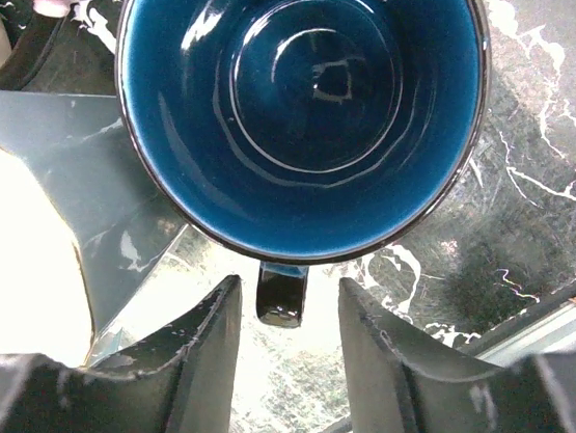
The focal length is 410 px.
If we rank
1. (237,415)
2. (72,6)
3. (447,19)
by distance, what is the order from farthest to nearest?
(237,415) → (72,6) → (447,19)

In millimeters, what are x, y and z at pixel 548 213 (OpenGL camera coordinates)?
(119, 1, -183)

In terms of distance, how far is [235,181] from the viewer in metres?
0.135

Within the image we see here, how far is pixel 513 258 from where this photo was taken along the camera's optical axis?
0.628 feet

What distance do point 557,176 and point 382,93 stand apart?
0.304 ft

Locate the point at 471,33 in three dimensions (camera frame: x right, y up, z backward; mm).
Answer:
(41, 41, -92)

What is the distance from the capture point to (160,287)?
220 millimetres

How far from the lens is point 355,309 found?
111mm

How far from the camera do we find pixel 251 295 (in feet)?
0.705

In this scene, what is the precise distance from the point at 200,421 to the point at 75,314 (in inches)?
1.47

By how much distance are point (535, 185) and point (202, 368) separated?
0.166 meters

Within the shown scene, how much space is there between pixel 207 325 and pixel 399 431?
5.1 centimetres

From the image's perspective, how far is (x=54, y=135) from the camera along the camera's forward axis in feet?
0.328

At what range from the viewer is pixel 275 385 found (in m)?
0.233

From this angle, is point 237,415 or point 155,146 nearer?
point 155,146

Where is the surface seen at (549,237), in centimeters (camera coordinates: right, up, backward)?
(12.2, -1.0, -18.6)

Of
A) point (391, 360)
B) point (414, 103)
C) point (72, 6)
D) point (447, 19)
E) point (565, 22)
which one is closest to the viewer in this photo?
point (391, 360)

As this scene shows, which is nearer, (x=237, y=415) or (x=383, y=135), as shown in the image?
(x=383, y=135)

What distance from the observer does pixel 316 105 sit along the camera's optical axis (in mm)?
162

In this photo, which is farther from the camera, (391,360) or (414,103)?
(414,103)

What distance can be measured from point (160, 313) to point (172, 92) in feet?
0.470

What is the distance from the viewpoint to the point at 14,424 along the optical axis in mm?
35
